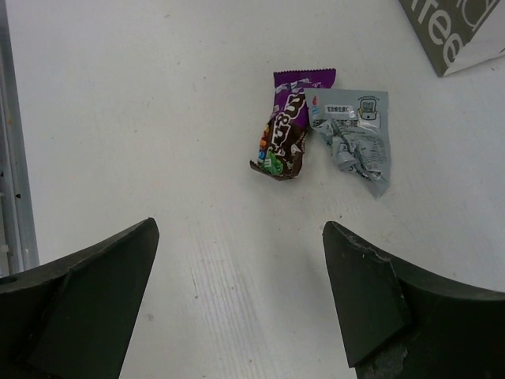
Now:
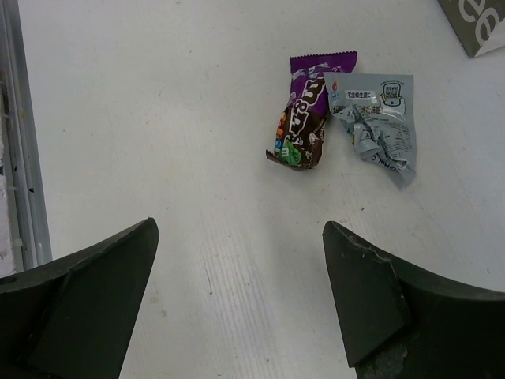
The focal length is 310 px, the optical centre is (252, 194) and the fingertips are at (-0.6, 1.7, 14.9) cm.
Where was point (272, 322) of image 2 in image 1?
[255, 324]
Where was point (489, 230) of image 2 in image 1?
[455, 236]
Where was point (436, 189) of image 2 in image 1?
[408, 198]
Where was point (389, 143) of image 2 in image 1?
[365, 155]
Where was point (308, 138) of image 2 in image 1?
[290, 149]
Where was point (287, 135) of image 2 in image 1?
[270, 146]
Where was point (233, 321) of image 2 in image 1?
[218, 324]
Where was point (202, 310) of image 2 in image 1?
[188, 314]
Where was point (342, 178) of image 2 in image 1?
[322, 187]
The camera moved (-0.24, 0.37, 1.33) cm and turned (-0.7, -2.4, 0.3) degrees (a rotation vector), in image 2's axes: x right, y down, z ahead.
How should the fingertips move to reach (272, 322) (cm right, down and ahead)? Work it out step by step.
In image 1: (255, 324)
Lens distortion: small
Corrected for the turn = (255, 324) rotated by (0.7, 2.4, -0.3) degrees = (269, 320)
Parallax in x = 269 - 272 = -3 px, too small to triangulate
Depth by eye ~ 25.6 cm
Right of the camera = (x - centre x) * depth / focal length = (272 - 252) * 25.6 / 310 = 1.7 cm
Down from the camera = (y - centre y) * depth / focal length = (322 - 194) * 25.6 / 310 = 10.6 cm
Offset = (right, down, depth) - fingertips = (1.7, 10.6, 25.6) - (-0.6, 1.7, 14.9) = (2.3, 8.9, 10.7) cm
Is that point where the fingertips would close? no
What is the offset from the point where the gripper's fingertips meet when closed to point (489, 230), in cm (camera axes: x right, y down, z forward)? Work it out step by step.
In image 1: (455, 236)
Lens distortion: small
Corrected for the turn = (455, 236) rotated by (0.7, 2.4, -0.3) degrees = (474, 232)
Parallax in x = 474 - 489 = -15 px
Pixels from centre = 474 - 252 = 222 px
Depth = (focal length * move right - pixels from centre * move ahead) / parallax = (310 * (-0.24) - 222 * 1.33) / (-15) = (-74.4 - 295.26) / (-15) = -369.66 / (-15) = 24.6 cm
Right of the camera ~ 19.1 cm
Down from the camera ~ 2.9 cm
Offset = (right, down, depth) - fingertips = (19.1, 2.9, 24.6) - (-0.6, 1.7, 14.9) = (19.7, 1.2, 9.7) cm
Is that point where the fingertips would close? no
